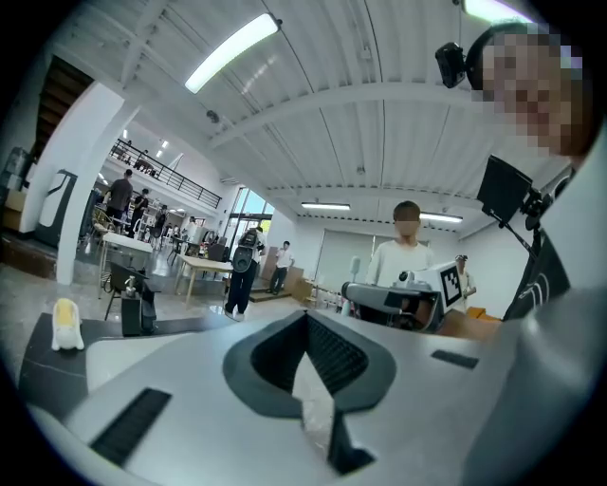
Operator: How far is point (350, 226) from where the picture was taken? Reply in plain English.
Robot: It's roughly 4.4m from the lens.
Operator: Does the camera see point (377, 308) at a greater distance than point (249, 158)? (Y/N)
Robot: N
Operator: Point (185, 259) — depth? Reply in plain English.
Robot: Maybe 1.8m.
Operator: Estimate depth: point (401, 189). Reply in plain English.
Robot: 2.3m from the camera.
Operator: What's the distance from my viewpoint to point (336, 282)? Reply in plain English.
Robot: Estimated at 4.3m.
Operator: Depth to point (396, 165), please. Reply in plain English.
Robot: It's roughly 1.8m from the lens.
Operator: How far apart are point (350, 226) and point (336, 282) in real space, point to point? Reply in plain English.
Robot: It's about 1.8m.
